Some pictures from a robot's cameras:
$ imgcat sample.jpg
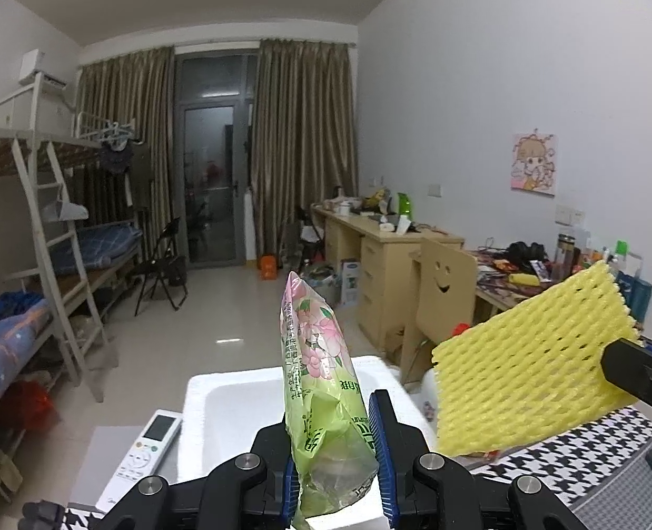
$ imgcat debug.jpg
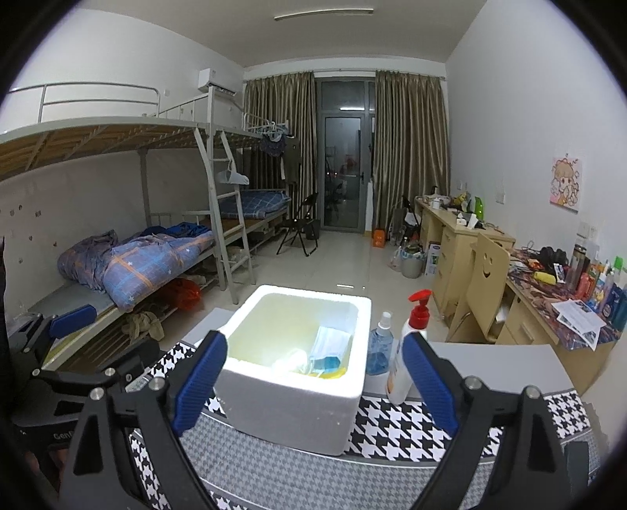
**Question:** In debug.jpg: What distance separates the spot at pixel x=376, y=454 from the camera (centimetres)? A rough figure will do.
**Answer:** ~25 centimetres

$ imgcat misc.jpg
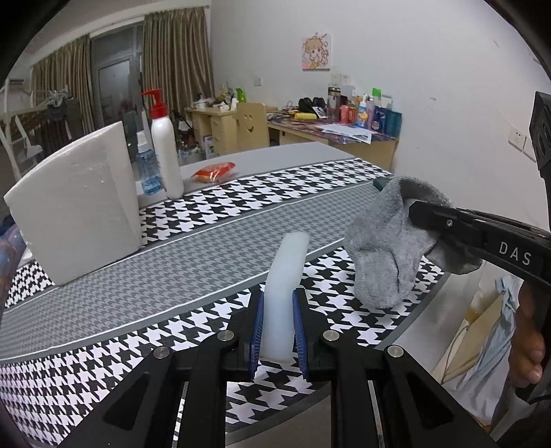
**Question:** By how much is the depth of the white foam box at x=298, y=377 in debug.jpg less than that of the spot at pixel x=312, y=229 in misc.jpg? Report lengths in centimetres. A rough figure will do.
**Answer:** 7 centimetres

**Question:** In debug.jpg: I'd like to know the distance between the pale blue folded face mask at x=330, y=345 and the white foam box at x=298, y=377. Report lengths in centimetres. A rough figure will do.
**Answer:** ~11 centimetres

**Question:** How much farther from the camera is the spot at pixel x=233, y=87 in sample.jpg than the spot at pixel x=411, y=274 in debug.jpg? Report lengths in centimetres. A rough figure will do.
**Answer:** 90 centimetres

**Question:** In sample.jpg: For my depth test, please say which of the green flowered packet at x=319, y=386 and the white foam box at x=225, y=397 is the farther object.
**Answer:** the white foam box

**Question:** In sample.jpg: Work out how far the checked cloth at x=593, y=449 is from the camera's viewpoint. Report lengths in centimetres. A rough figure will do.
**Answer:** ~30 centimetres

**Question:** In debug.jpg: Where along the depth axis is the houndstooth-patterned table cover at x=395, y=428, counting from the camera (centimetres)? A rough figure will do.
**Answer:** ~29 centimetres

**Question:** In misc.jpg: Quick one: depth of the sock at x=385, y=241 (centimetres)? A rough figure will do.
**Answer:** ~15 centimetres

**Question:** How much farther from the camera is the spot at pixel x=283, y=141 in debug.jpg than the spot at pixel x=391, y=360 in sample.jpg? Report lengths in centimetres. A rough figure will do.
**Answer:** 79 centimetres

